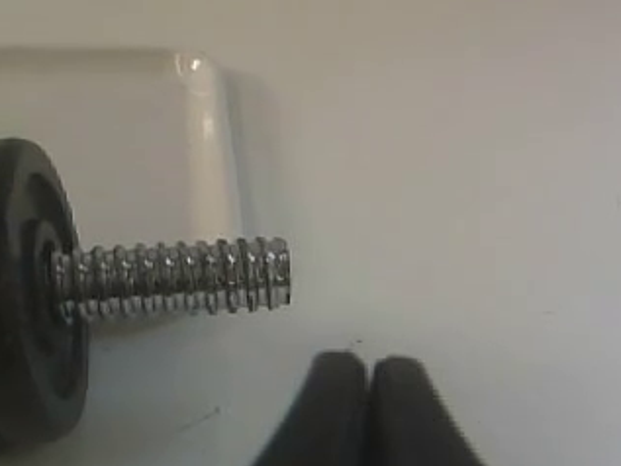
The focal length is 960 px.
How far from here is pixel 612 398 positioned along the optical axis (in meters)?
0.36

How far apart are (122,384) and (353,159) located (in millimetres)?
170

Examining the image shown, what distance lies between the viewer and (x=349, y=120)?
49.4 cm

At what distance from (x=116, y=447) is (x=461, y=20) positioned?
36.9 centimetres

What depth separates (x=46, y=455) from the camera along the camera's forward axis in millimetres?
325

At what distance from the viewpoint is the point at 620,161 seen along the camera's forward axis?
478 millimetres

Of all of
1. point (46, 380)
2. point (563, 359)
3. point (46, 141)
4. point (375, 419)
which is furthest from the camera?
point (46, 141)

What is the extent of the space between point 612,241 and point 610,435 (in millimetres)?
112

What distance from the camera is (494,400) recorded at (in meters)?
0.35

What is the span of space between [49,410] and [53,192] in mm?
66

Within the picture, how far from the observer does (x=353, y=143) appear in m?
0.48

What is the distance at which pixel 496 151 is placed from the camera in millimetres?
480

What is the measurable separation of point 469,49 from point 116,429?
329 millimetres

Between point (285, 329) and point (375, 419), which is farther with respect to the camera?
point (285, 329)

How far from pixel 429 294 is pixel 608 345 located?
0.238 ft

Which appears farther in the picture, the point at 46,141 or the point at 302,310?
the point at 46,141

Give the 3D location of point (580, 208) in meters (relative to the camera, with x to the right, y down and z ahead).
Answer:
(0.126, -0.011, 0.446)

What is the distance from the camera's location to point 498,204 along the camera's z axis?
44.5 cm

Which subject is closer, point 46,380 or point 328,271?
point 46,380

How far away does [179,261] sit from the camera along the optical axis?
298 mm

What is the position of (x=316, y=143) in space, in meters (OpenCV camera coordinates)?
(0.003, -0.044, 0.475)

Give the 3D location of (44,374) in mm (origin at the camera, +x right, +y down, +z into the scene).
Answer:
(-73, 38, 274)

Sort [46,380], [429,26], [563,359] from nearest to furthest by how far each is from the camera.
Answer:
[46,380] → [563,359] → [429,26]
